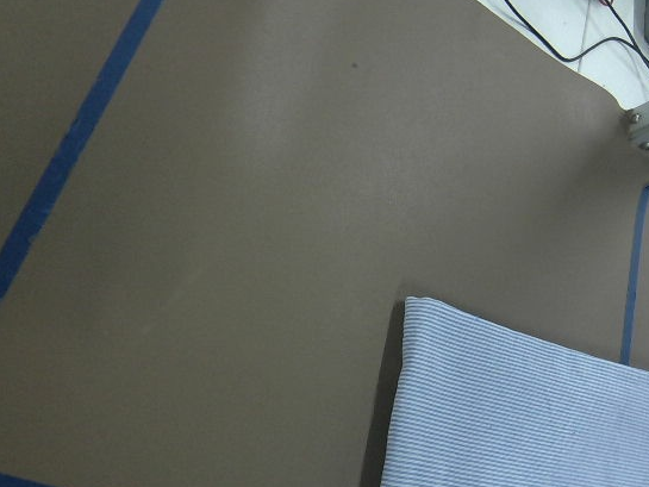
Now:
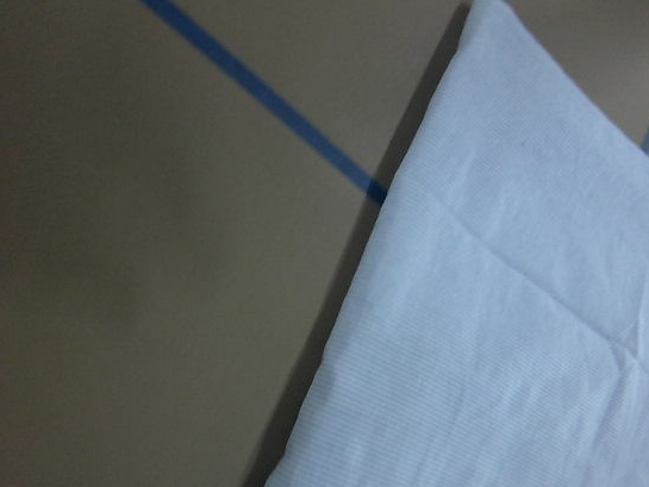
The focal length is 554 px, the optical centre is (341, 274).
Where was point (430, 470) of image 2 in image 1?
out of view
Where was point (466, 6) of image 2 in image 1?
[400, 322]
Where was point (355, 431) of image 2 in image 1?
out of view
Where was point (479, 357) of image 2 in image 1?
out of view
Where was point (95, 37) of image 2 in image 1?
out of view
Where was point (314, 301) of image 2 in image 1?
out of view
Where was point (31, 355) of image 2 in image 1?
out of view
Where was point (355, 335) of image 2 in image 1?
out of view
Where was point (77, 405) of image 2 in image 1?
out of view
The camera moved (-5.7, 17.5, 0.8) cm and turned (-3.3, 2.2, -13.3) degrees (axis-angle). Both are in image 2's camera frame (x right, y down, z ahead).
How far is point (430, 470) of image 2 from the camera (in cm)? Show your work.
Same point in image 1: out of view, so can't triangulate
Estimated depth ≈ 30.5 cm
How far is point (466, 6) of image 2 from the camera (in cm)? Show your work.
Same point in image 1: (400, 322)
Lens distortion: small
With the camera's turn undone = (400, 322) rotated by (3.3, -2.2, 13.3) degrees = (370, 300)
Parallax in y = 300 − 6 = 294 px
Pixels from centre = 300 − 274 = 26 px
Depth = (focal length × move down − pixels from centre × move ahead) / parallax = (554 × 17.5 − 26 × 0.8) / 294 = (9695 − 20.8) / 294 = 9674.2 / 294 = 32.9 cm
